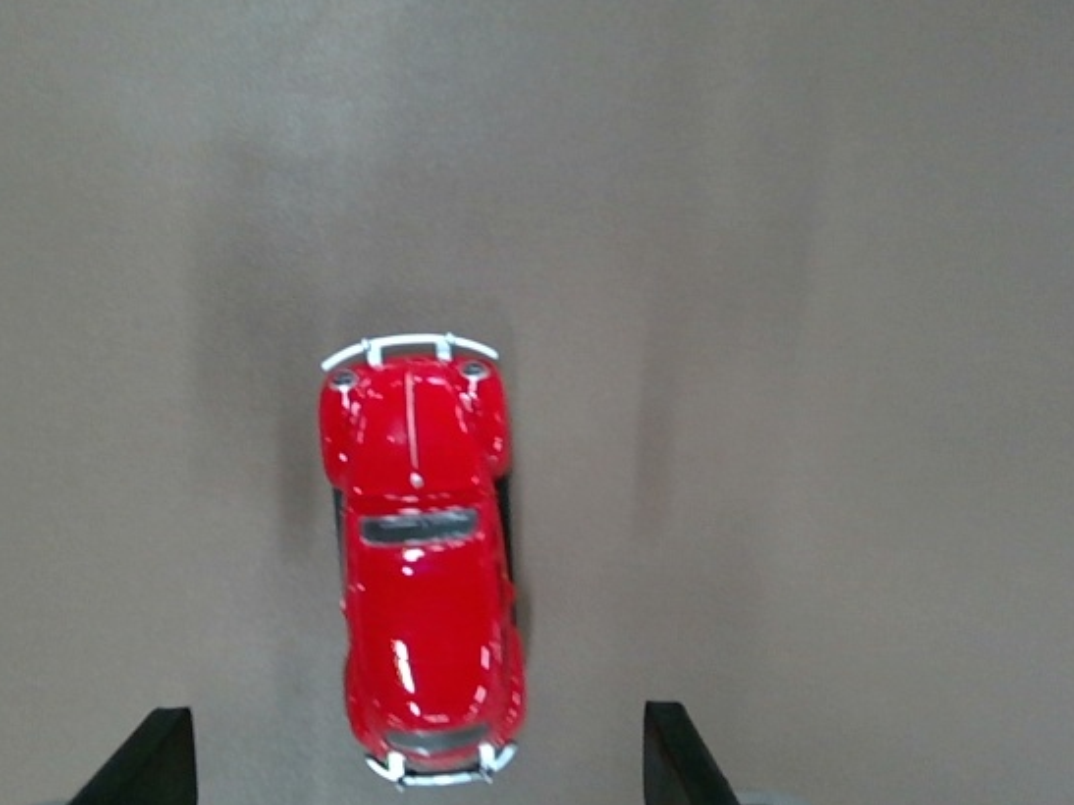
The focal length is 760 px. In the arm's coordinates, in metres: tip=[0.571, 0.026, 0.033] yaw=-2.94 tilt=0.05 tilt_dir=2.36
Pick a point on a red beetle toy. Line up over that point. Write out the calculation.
Red beetle toy: at (421, 582)
Spot straight below the gripper: (425, 696)
Gap right in the image ≈ 0.000 m
Gap up in the image ≈ 0.026 m
Image right, in the arm's axes = (cos(yaw), sin(yaw)) = (cos(-2.94), sin(-2.94)) = (-0.980, -0.200)
Image up, in the arm's axes = (-sin(yaw), cos(yaw)) = (0.200, -0.980)
Move = gap right × image right + gap up × image up = 0.000 × (-0.980, -0.200) + 0.026 × (0.200, -0.980) = (0.005, -0.025) m
New position = tip + move = (0.571, 0.026) + (0.005, -0.025) = (0.576, 0.001) m
Distance to move = √(0.005² + (-0.025)²) = 0.025 m
Lined up to begin with (within 0.02 m)? 0.025 ≥ 0.02, so no
